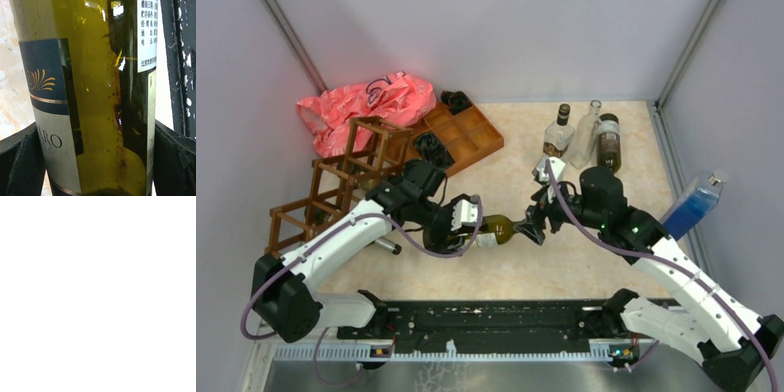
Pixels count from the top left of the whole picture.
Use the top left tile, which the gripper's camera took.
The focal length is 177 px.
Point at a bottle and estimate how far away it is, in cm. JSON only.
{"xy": [98, 81], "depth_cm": 7.3}
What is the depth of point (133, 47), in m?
0.071
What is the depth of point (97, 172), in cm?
8.6
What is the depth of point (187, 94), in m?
0.258
